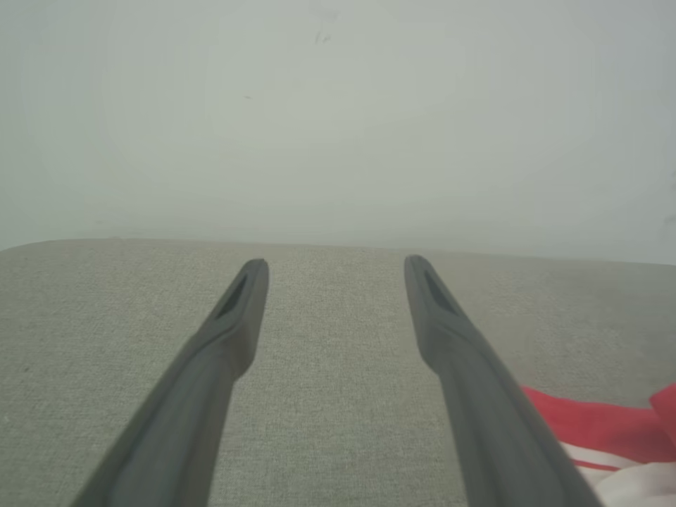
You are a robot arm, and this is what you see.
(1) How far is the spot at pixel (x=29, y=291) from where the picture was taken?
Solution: ~14.1 inches
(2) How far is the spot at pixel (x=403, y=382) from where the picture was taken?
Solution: ~11.0 inches
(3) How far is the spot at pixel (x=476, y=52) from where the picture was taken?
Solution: ~20.3 inches
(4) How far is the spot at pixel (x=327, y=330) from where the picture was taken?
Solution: ~12.8 inches
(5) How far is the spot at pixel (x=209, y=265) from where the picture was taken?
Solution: ~16.5 inches
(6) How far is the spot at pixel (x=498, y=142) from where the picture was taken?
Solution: ~23.2 inches
